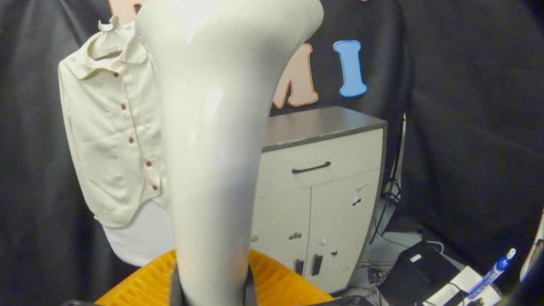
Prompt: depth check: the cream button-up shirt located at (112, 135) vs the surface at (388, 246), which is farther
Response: surface at (388, 246)

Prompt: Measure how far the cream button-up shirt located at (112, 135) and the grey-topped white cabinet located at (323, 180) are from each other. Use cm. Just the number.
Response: 59.5

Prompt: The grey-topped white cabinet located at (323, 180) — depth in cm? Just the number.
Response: 69.2

